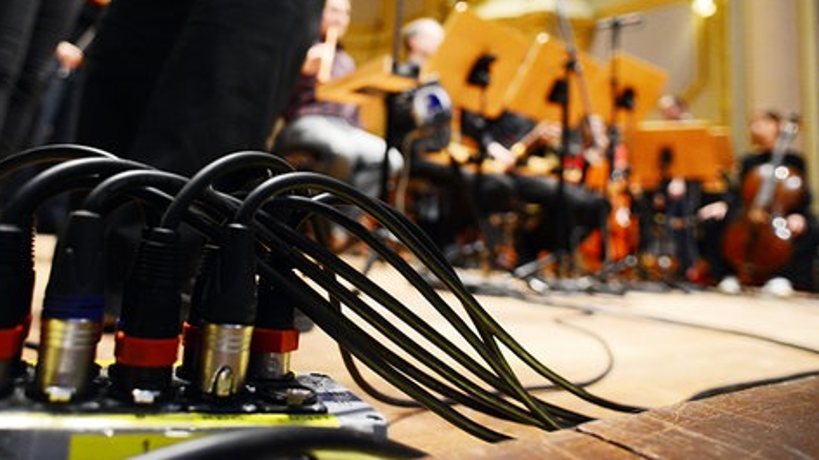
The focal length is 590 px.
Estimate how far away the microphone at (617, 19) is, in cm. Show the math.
Opposite edges: (596, 25), (643, 17)
True size parallel to the image plane ≈ 18.2 cm
Size in the image = sqrt((643 - 596)^2 + (25 - 17)^2) = 48 px
Distance = focal length * true size / size in the image = 590 * 18.2 / 48 = 223.7 cm
